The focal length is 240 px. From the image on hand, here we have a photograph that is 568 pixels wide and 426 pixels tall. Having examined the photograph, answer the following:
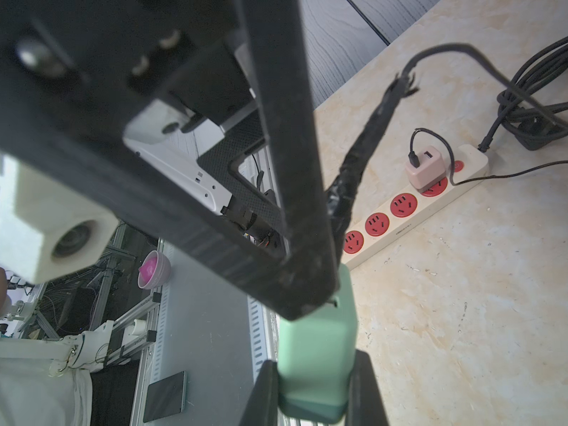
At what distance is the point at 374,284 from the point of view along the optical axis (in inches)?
14.16

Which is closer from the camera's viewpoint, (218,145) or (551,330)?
(218,145)

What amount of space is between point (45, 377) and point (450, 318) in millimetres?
1016

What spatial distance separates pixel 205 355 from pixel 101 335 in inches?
21.00

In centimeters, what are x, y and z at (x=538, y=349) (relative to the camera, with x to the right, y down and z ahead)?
(25.9, 12.9, 23.0)

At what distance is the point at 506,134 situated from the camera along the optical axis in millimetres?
330

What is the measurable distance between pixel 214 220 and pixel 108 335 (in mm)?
1023

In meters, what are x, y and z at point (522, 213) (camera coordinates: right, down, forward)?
(0.288, 0.001, 0.284)

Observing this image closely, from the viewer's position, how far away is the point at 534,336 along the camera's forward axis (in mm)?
236

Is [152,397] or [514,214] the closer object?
[514,214]

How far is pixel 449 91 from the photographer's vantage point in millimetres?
410

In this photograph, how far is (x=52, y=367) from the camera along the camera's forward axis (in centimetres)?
69.1

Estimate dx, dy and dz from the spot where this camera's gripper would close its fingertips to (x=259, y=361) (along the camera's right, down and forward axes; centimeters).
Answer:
(-5.3, 20.2, 33.8)

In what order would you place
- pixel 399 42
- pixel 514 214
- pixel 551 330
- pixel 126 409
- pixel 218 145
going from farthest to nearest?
pixel 126 409
pixel 399 42
pixel 514 214
pixel 551 330
pixel 218 145

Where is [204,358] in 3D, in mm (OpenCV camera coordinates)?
(-181, 309, 528)

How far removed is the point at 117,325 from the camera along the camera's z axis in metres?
0.803

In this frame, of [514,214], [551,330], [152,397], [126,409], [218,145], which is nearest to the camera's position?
[218,145]

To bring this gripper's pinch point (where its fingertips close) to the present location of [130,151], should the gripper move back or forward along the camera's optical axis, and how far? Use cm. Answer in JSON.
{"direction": "back", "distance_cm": 4.5}

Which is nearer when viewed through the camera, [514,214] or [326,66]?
[514,214]

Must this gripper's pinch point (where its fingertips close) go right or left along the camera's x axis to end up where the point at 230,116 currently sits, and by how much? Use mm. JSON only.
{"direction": "left", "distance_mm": 36}

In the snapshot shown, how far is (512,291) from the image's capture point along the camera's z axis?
0.260 metres

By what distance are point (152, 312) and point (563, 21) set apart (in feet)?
3.410

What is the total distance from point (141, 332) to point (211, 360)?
348mm

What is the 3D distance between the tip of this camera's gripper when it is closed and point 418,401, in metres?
0.283

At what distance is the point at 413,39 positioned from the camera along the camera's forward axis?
0.508 metres

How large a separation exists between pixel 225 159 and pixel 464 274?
322 mm

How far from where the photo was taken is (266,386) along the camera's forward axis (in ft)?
0.236
